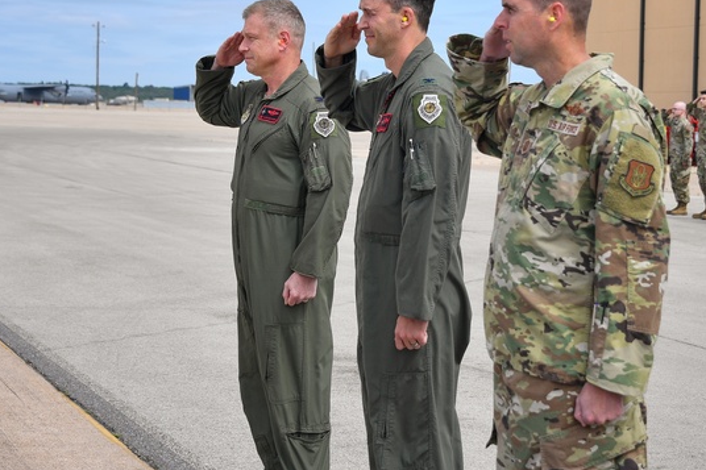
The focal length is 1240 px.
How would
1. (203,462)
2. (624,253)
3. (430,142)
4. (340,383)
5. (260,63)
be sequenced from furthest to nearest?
1. (340,383)
2. (203,462)
3. (260,63)
4. (430,142)
5. (624,253)

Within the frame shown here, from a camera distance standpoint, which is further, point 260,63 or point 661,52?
point 661,52

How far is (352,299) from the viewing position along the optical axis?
35.3ft

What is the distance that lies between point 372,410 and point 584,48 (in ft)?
4.73

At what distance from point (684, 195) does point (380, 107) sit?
17.2m

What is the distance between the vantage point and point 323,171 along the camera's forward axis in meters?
4.71

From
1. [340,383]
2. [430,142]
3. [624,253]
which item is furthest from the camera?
[340,383]

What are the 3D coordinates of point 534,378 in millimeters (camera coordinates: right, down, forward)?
(477, 378, 3250)

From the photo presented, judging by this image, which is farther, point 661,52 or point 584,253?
point 661,52

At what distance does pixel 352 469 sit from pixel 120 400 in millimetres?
1766

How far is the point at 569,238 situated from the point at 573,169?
0.18m

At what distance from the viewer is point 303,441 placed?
4.79 metres

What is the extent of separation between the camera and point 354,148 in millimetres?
41788

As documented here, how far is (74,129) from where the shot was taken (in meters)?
53.2

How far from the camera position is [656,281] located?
3156mm

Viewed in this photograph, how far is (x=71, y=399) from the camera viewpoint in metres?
7.16

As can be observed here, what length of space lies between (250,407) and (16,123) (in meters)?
56.4

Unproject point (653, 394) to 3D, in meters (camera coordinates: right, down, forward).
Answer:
(1.82, 0.97, 7.42)

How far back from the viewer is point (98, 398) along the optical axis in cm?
721

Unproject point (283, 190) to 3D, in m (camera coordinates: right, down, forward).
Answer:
(-0.27, -0.17, 4.82)

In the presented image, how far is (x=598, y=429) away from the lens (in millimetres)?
3209

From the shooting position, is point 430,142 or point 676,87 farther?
point 676,87

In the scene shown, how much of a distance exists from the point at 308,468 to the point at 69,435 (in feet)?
6.49
